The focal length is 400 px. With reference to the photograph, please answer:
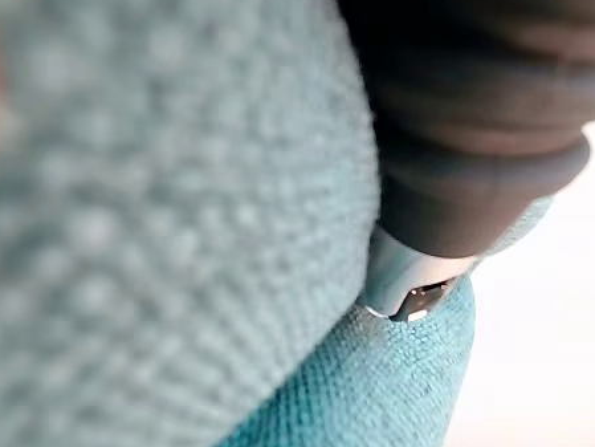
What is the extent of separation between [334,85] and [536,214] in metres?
0.073

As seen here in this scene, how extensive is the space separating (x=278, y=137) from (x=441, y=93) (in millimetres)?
24

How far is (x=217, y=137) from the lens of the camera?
5.1cm

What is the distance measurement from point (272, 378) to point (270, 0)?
0.058 m

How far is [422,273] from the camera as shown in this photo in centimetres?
8.0

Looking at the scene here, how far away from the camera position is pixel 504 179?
0.194 ft

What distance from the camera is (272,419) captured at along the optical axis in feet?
0.246

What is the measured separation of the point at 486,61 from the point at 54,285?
0.191ft

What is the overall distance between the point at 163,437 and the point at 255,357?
16 millimetres

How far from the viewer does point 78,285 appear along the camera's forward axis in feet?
0.148

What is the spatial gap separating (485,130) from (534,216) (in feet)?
0.201

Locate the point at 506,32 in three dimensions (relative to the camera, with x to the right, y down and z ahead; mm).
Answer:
(26, -24, 49)

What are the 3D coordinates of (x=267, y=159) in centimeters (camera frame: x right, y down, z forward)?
(-0.4, -0.9, 5.6)

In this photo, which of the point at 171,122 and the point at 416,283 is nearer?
the point at 171,122

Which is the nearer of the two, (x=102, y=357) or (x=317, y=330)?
(x=102, y=357)

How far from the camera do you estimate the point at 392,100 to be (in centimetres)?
6.2

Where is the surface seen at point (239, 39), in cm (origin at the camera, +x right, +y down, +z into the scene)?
(-0.7, -2.3, 5.0)

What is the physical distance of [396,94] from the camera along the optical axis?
0.060 metres

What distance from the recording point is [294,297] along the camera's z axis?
67 millimetres

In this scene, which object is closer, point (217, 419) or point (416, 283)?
point (217, 419)

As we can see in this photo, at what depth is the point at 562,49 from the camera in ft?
0.160
